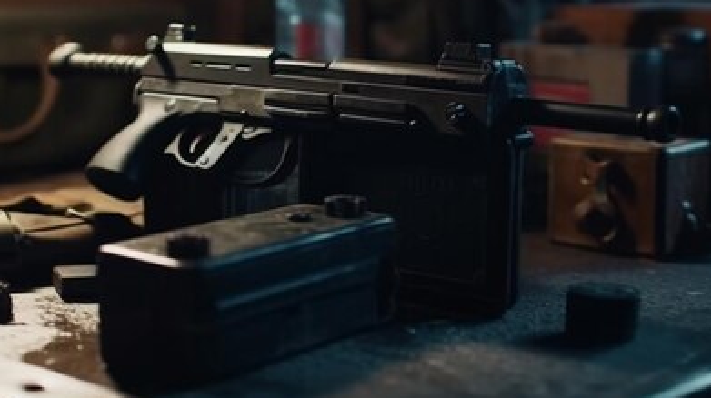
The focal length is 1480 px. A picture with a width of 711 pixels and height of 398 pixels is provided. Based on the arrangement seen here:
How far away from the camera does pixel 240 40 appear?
2.28 meters

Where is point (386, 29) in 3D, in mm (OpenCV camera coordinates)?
(47, -254, 2222)

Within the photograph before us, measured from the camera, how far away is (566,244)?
1664 mm

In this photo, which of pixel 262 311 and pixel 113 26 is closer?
pixel 262 311

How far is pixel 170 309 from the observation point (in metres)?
1.08

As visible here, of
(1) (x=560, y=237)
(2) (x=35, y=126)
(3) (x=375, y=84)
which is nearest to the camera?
(3) (x=375, y=84)

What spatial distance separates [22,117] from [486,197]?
916 mm

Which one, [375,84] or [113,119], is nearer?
[375,84]

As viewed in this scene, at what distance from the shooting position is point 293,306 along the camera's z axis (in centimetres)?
115

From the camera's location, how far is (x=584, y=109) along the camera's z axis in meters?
1.27

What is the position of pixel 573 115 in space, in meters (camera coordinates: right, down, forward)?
(0.19, -0.07, 1.27)

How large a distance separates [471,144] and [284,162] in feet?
0.65

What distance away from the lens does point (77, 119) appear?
6.79 feet

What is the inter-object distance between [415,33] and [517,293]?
35.0 inches

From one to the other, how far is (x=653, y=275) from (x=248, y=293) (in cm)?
55

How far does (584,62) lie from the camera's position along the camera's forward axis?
5.98 feet

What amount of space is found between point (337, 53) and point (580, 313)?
1021 mm

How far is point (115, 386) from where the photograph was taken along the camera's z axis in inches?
42.5

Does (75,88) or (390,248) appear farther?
(75,88)

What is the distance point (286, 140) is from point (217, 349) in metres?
0.37

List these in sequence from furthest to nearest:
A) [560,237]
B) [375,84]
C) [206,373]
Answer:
[560,237] > [375,84] > [206,373]

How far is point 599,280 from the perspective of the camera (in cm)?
149

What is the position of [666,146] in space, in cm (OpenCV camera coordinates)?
(33, -6, 160)
